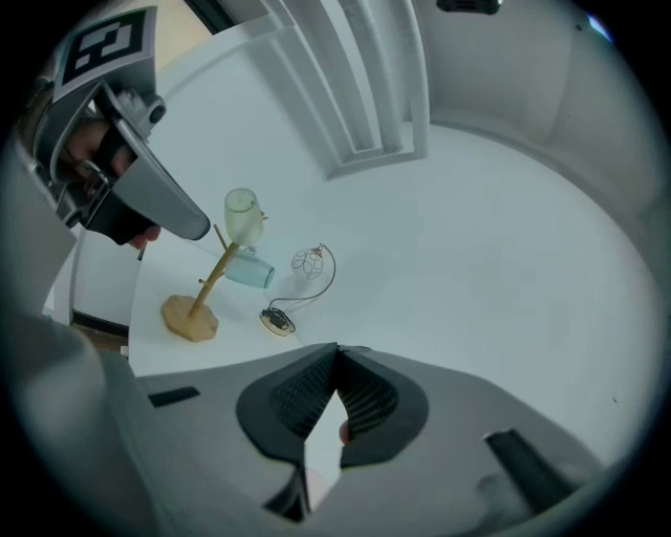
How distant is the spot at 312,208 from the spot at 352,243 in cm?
40.1 cm
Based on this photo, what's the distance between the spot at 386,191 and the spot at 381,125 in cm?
46.8 cm
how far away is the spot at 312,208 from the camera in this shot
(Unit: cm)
96.1 cm
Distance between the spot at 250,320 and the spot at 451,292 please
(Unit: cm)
76.4 cm
